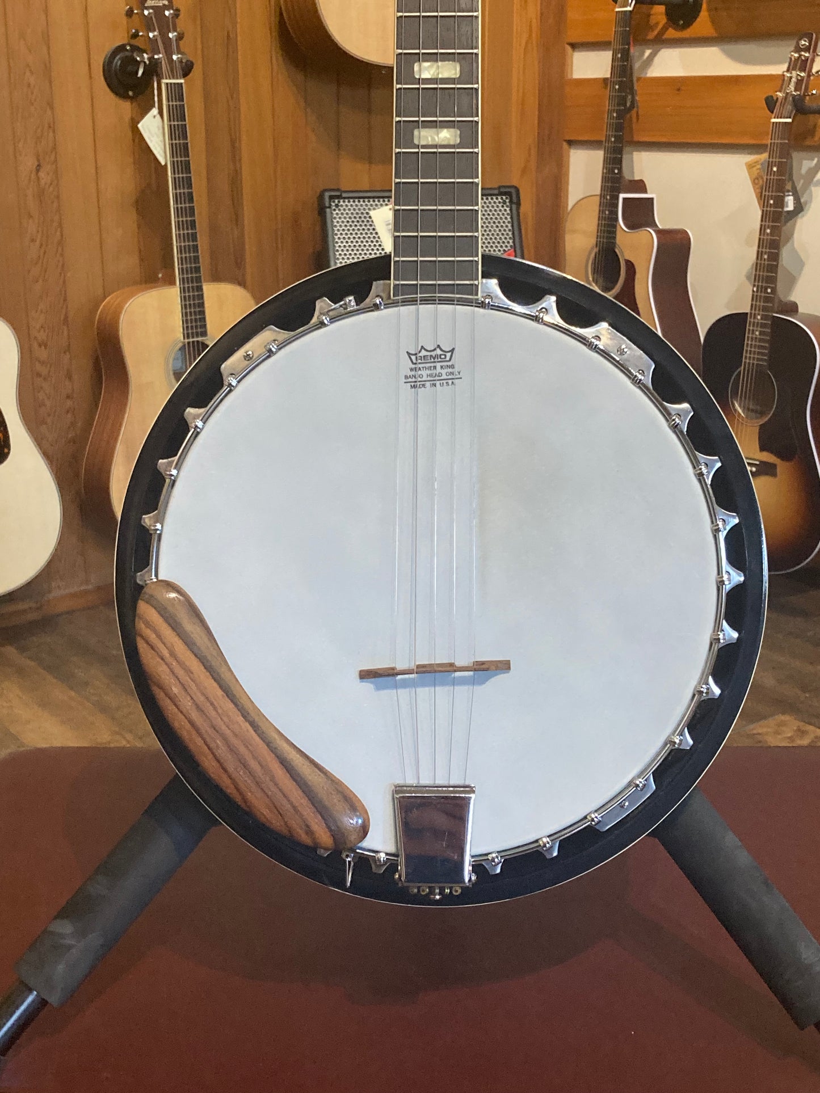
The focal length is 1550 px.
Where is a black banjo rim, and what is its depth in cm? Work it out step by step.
Pixel: (736, 548)
Edge pixels: (150, 434), (740, 705)
Apparent size = sqrt((740 - 150)**2 + (705 - 434)**2) = 649 px
Actual size ~ 35.1 cm
Distance from the camera = focal length * actual size / apparent size = 1550 * 35.1 / 649 = 83.8 cm
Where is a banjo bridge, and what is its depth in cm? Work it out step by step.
Pixel: (435, 669)
Edge pixels: (358, 674), (511, 665)
Apparent size = sqrt((511 - 358)**2 + (674 - 665)**2) = 153 px
Actual size ~ 8.2 cm
Distance from the camera = focal length * actual size / apparent size = 1550 * 8.2 / 153 = 83.1 cm
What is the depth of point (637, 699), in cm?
84.0
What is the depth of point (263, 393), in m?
0.825
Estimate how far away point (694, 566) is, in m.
0.828
